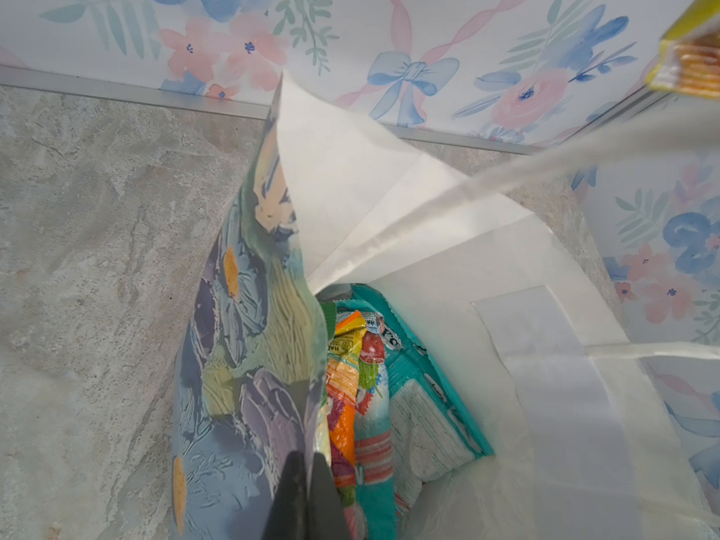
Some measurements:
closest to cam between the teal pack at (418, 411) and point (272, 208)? point (272, 208)
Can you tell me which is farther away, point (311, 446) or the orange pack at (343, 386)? orange pack at (343, 386)
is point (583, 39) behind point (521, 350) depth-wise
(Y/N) Y
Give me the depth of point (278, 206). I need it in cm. 9.6
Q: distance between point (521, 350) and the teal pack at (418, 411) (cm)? 7.4
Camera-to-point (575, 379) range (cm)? 21.4
